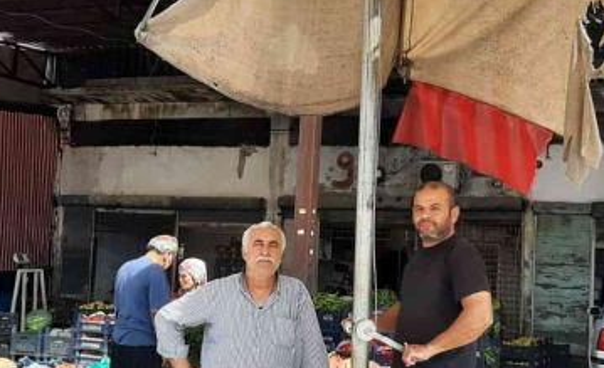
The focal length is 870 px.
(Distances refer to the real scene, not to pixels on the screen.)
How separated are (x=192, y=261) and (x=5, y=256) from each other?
15479 millimetres

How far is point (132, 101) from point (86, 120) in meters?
1.54

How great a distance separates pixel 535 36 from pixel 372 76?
125 cm

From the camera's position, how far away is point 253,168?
1937 centimetres

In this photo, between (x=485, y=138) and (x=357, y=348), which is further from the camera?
(x=485, y=138)

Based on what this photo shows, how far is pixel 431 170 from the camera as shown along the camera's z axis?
17.4m

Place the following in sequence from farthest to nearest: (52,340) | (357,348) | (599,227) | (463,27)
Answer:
(599,227), (52,340), (463,27), (357,348)

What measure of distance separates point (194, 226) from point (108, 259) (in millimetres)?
2381

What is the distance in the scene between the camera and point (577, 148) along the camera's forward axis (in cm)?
446

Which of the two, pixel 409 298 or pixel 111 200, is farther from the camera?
pixel 111 200

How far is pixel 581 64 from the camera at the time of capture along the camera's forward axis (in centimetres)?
433

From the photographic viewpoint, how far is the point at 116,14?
16.9 meters

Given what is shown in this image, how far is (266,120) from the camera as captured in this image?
63.5 feet

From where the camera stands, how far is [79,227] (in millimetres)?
21108

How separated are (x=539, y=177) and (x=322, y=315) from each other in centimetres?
601

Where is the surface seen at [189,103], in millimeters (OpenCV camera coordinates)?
(-2570, -1849, 20161)

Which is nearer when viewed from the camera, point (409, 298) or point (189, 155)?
point (409, 298)

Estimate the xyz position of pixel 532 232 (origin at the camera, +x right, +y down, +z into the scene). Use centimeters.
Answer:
(447, 94, 1662)

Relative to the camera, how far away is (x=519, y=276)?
1681 cm

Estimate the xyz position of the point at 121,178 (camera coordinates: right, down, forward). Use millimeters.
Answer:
(-4220, -116, 20765)

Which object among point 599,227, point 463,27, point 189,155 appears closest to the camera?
point 463,27

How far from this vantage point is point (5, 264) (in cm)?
2121

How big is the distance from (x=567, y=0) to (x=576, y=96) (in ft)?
1.74
